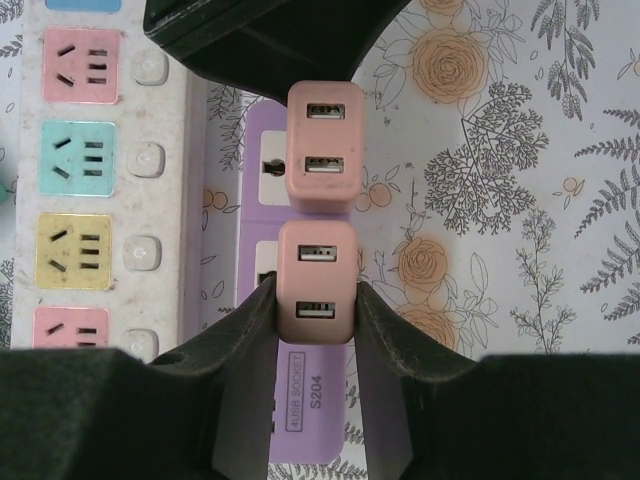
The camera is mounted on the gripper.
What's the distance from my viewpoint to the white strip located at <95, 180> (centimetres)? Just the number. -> 17.5
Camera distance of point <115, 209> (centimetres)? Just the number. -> 17.6
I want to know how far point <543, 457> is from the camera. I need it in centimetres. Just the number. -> 3.0
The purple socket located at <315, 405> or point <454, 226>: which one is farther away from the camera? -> point <454, 226>
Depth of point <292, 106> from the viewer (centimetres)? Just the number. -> 12.9
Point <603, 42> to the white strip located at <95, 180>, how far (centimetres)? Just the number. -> 26.8
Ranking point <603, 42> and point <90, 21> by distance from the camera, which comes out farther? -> point <603, 42>
